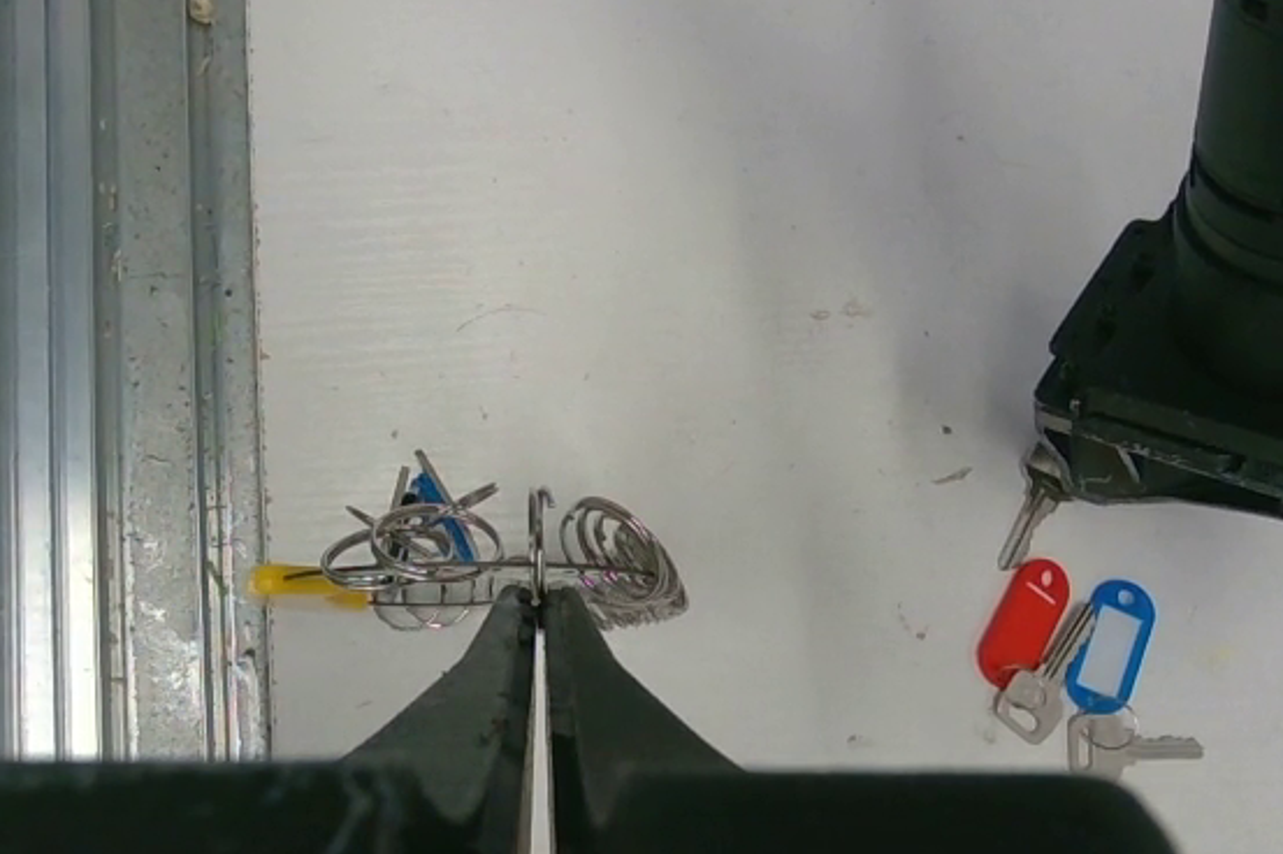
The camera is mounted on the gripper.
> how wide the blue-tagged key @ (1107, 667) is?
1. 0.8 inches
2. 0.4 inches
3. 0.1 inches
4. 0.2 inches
1
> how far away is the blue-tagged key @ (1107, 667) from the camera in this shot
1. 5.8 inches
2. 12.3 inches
2
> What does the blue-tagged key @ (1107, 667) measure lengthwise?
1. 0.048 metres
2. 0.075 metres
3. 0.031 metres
1
